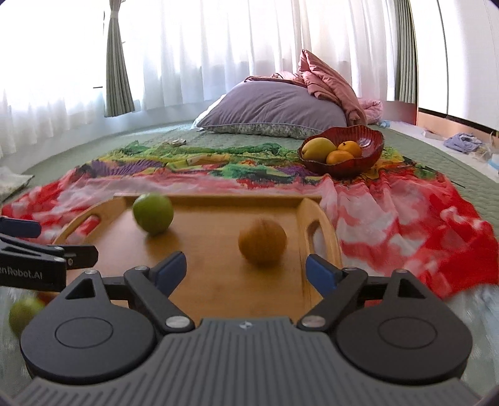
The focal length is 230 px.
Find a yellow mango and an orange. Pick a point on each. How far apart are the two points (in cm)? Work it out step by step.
Yellow mango: at (318, 148), depth ~ 51.7 cm
Orange: at (262, 239), depth ~ 23.6 cm
Difference in the image plane ~ 21.8 cm
Depth difference = 51.7 - 23.6 = 28.1 cm
Total distance = sqrt(difference in the image plane**2 + depth difference**2) = sqrt(21.8**2 + 28.1**2) = 35.6 cm
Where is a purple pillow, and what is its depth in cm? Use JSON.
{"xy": [274, 109], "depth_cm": 90.1}
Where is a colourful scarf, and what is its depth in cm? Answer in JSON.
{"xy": [218, 175], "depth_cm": 51.7}
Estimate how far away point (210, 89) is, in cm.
156.3
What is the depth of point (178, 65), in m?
1.490
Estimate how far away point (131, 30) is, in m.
1.331
